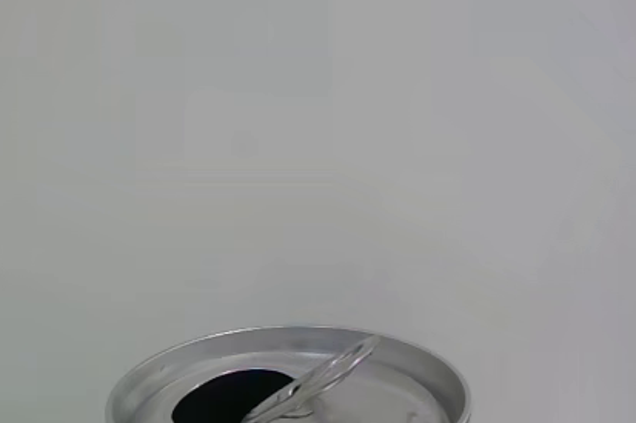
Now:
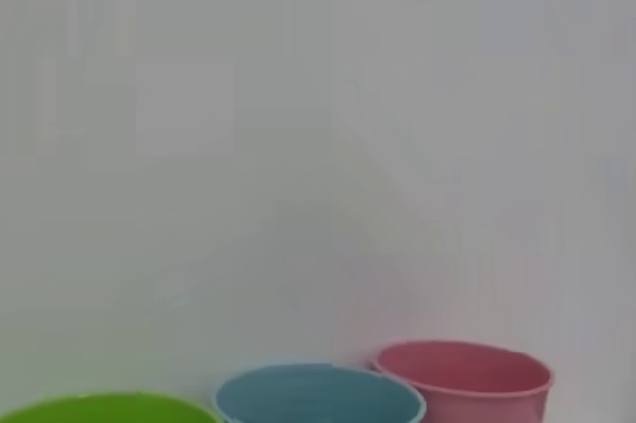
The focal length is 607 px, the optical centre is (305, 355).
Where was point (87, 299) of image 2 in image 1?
out of view
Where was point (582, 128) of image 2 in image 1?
[620, 268]
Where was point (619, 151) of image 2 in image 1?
out of view
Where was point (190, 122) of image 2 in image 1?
[186, 210]
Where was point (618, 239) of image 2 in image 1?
[635, 389]
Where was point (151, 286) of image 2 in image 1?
[98, 422]
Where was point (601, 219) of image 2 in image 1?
[623, 367]
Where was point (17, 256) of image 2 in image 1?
out of view
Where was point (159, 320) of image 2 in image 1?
out of view
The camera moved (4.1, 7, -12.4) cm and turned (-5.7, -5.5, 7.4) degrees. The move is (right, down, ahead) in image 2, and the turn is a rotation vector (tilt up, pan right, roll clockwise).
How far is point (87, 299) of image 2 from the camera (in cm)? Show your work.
In image 1: out of view, so can't triangulate
Depth by eye ≈ 45.1 cm
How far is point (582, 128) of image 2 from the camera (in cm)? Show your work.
In image 1: (620, 268)
Lens distortion: small
Without the rotation = (620, 268) rotated by (5.7, 5.5, -7.4) degrees = (687, 151)
Parallax in x = 687 − 582 = 105 px
Pixels from centre = 687 − 305 = 382 px
Depth = (focal length × move right − pixels from centre × move ahead) ÷ parallax = (607 × 4.1 − 382 × (-12.4)) ÷ 105 = (2488.7 − (-4736.8)) ÷ 105 = 7225.5 ÷ 105 = 68.8 cm
